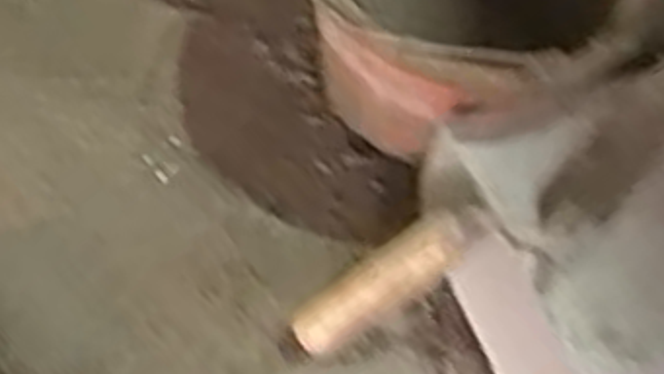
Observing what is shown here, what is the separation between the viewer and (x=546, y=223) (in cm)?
77.4

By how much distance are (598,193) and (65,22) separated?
0.420 meters

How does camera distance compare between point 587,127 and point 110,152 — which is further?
point 110,152

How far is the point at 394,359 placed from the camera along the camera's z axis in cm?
83.3

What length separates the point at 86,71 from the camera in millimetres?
935

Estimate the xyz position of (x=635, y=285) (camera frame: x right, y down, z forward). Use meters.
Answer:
(0.174, 0.057, 0.764)

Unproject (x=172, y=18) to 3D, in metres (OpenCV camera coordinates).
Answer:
(-0.120, -0.127, 0.963)

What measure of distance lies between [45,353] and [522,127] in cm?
33.2

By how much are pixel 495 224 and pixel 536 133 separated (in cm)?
8.2

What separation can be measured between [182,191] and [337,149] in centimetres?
11.9

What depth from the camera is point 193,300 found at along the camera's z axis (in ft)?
2.723

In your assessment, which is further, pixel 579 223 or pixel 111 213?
pixel 111 213

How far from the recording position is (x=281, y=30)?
964mm

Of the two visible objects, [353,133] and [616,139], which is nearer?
[616,139]

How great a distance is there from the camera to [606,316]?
0.752 m

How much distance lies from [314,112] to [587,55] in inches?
8.65

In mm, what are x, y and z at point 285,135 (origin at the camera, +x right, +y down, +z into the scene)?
(-34, -37, 929)

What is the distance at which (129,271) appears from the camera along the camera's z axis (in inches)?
33.08

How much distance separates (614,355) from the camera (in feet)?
2.449

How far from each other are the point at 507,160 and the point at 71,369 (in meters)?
0.304

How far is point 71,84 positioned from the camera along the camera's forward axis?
0.922 metres
